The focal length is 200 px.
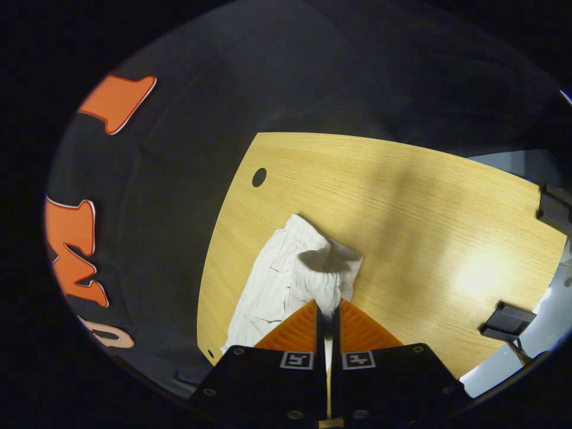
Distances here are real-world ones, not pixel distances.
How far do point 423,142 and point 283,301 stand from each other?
92.7 cm

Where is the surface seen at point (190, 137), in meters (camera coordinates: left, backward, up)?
(0.262, -0.420, 0.222)

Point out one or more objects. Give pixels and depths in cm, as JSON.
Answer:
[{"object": "trousers", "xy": [276, 286], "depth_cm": 34.8}, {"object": "table", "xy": [419, 208], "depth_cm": 21.4}]

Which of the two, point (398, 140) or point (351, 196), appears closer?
point (351, 196)

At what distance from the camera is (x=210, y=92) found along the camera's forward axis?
1.246 feet

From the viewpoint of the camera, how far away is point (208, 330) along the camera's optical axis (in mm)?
553

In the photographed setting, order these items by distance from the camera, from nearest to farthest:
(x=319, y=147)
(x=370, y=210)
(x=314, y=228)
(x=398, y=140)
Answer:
(x=370, y=210) < (x=314, y=228) < (x=319, y=147) < (x=398, y=140)

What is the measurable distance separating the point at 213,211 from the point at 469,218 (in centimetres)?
62.5

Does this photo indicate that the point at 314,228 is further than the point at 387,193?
Yes

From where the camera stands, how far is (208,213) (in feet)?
1.858

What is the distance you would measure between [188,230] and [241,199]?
205 mm

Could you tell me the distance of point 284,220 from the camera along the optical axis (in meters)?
0.383

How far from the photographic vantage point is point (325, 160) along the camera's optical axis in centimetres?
35.2

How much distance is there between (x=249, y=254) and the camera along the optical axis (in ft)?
1.433

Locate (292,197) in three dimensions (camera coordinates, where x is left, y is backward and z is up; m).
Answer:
(-0.013, -0.384, 0.039)

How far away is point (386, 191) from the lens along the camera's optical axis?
0.254 meters

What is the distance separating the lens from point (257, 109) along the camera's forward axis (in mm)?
518

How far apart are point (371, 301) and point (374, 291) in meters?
0.017
